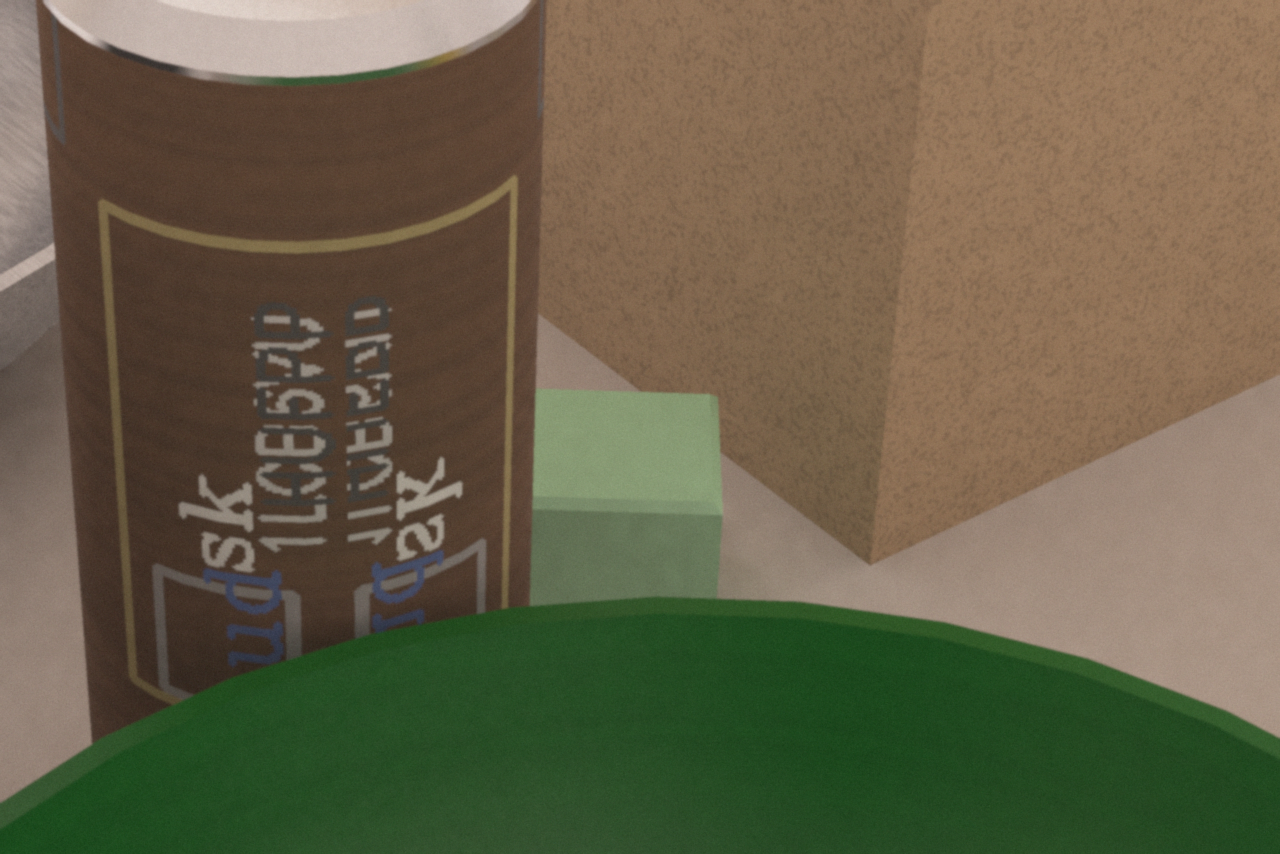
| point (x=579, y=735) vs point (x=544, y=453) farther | point (x=544, y=453) |
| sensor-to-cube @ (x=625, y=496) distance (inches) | 16.7 |
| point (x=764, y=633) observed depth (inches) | 13.7 |
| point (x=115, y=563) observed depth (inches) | 13.8 |
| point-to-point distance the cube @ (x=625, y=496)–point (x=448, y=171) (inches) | 4.4 |
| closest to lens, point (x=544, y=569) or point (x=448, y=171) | point (x=448, y=171) |
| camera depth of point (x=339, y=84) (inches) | 12.1 |
